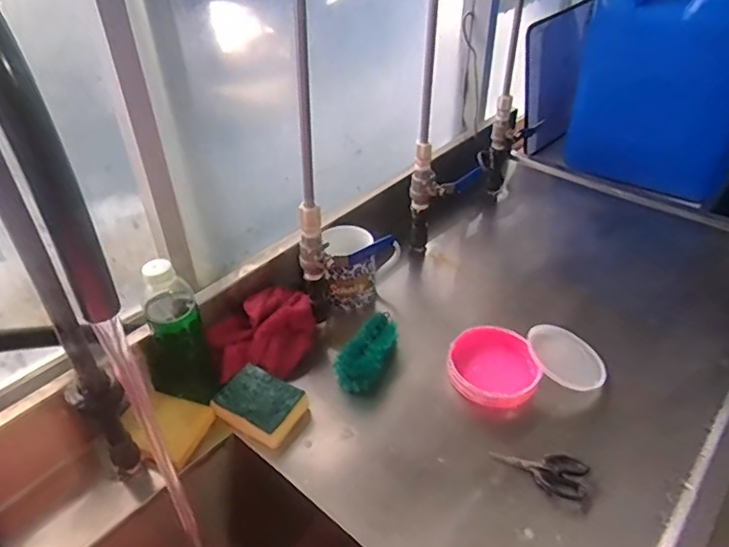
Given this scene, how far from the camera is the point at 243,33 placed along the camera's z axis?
2068 mm

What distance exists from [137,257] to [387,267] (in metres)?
0.36

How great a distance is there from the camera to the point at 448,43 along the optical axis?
1.10 meters

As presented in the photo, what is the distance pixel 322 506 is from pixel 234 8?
1.88 meters

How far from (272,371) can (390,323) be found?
0.17 meters

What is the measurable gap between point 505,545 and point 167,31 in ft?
2.31

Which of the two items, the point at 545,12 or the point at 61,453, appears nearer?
the point at 61,453

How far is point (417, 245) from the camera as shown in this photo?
3.153 ft

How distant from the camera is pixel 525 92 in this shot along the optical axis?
3.940 ft

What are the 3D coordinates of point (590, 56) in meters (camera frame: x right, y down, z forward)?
(0.467, -0.448, 1.156)

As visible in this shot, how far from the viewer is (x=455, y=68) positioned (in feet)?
3.68

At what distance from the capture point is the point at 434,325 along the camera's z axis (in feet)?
3.39

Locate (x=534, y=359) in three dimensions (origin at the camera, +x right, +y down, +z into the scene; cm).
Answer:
(22.5, 11.4, 74.1)

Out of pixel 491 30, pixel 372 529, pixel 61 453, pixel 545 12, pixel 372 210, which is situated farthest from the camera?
pixel 545 12

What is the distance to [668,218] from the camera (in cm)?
102.8

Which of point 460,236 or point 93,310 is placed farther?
point 460,236

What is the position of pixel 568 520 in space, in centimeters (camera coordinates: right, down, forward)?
(22.0, 26.6, 60.3)

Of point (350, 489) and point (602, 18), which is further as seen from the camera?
point (602, 18)

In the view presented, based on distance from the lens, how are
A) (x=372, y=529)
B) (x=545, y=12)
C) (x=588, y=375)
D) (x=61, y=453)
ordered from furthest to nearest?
(x=545, y=12) → (x=588, y=375) → (x=61, y=453) → (x=372, y=529)

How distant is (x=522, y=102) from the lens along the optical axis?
3.978 feet

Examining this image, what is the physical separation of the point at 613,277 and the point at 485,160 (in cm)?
32.0

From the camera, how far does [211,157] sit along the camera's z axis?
806mm

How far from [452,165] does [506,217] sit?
0.493 feet
